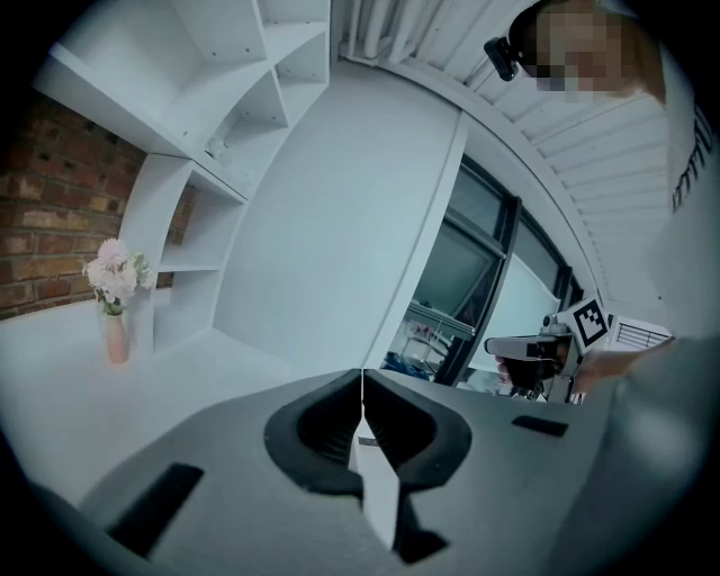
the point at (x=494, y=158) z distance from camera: 106.4 cm
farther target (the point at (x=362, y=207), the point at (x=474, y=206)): the point at (x=474, y=206)
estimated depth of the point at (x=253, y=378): 44.2 cm
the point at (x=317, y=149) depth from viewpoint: 78.7 cm
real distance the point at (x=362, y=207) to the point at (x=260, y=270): 64.3 cm
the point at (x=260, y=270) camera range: 83.0 cm
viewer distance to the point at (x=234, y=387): 37.3 cm
